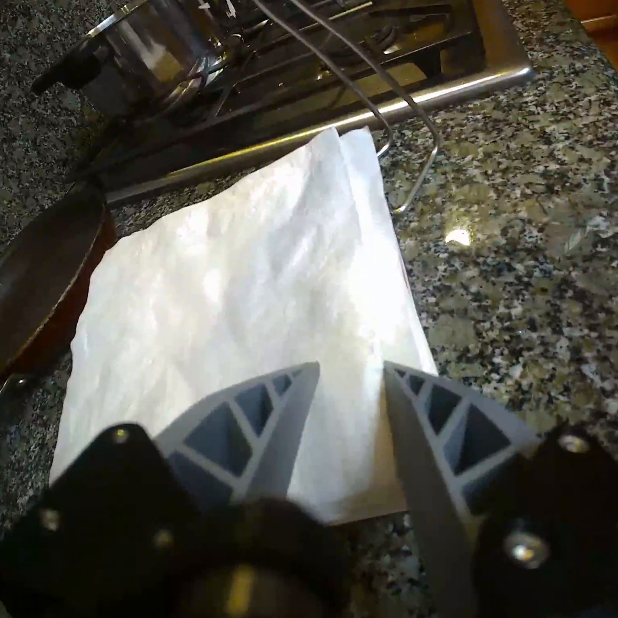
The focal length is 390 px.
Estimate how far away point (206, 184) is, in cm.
34.3
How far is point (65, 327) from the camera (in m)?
0.261
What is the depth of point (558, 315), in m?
0.157
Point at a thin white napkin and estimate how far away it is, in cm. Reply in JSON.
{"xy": [282, 271], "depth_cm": 16.3}
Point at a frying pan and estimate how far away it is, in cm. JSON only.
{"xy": [24, 310], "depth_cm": 32.6}
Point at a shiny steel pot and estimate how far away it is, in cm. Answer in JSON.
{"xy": [171, 41], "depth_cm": 35.1}
